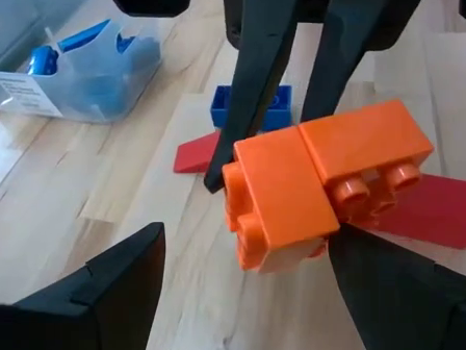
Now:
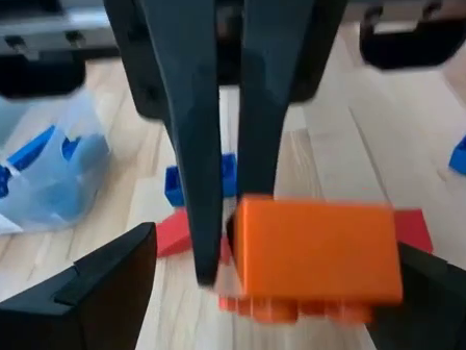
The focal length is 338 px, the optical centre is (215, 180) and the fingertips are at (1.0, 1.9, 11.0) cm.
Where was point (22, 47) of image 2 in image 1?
out of view
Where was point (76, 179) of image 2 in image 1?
[122, 78]
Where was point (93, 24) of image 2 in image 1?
out of view
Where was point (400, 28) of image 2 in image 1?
out of view
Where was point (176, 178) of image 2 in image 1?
[225, 99]
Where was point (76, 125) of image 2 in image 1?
[132, 24]
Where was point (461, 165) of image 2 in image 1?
out of view
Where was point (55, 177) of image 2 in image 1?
[103, 70]
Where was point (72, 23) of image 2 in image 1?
out of view
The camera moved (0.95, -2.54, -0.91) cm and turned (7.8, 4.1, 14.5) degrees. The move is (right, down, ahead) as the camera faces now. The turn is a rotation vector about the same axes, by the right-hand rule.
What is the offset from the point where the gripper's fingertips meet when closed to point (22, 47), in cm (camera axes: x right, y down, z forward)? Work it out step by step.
Match in image 1: out of view, so can't triangulate
Depth ≈ 11.9 cm
Right of the camera = (x − centre x) × depth / focal length = (22 − 215) × 11.9 / 338 = -6.8 cm
Down from the camera = (y − centre y) × depth / focal length = (47 − 180) × 11.9 / 338 = -4.7 cm
From the fingertips = (right, down, depth) − fingertips = (-6.8, -4.7, 11.9) − (1.0, 1.9, 11.0) = (-7.8, -6.6, 0.9) cm
Would the fingertips close on that exact spot? no
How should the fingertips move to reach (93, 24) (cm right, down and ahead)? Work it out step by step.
Match in image 1: out of view, so can't triangulate
Depth ≈ 11.4 cm
Right of the camera = (x − centre x) × depth / focal length = (93 − 215) × 11.4 / 338 = -4.1 cm
Down from the camera = (y − centre y) × depth / focal length = (24 − 180) × 11.4 / 338 = -5.3 cm
From the fingertips = (right, down, depth) − fingertips = (-4.1, -5.3, 11.4) − (1.0, 1.9, 11.0) = (-5.1, -7.2, 0.4) cm
Would the fingertips close on that exact spot? no
